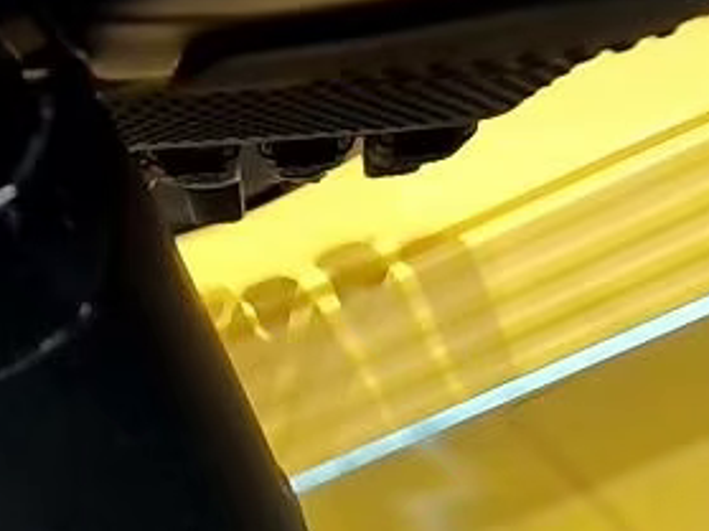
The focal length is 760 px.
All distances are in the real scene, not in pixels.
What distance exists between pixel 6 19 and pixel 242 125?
0.029 meters

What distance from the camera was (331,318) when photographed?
0.196 m

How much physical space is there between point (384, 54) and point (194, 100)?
1.7 centimetres

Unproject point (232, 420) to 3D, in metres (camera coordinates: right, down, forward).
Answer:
(-0.010, 0.013, 0.064)

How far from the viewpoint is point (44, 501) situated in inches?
2.20

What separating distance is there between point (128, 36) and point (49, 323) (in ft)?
0.075

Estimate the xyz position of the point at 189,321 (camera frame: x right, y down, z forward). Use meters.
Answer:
(-0.014, 0.005, 0.062)

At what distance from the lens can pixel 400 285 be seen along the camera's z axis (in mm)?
197

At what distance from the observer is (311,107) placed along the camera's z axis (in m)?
0.077

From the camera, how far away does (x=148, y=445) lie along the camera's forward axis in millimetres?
58

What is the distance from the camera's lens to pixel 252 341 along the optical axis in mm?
193

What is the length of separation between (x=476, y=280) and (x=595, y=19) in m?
0.138

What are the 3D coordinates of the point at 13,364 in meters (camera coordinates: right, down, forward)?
(-0.025, 0.007, 0.053)

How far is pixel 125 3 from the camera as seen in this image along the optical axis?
0.184 ft

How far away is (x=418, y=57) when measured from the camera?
2.72 inches

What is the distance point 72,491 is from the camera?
0.185 feet
